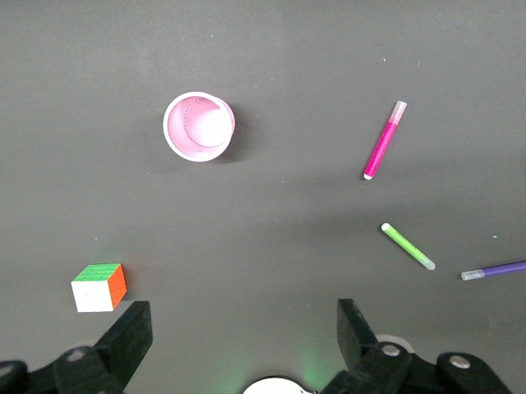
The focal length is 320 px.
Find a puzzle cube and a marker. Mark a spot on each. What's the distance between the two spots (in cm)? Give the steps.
Puzzle cube: pixel (99, 286), depth ≈ 52.5 cm
Marker: pixel (397, 114), depth ≈ 50.5 cm
Difference across the image ≈ 56.0 cm
Depth difference = 52.5 - 50.5 = 2.0 cm
Distance = sqrt(difference across the image^2 + depth difference^2) = sqrt(56.0^2 + 2.0^2) = 56.0 cm
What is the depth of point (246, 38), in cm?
47.2
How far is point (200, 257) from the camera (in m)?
0.578
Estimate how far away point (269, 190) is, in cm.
54.2
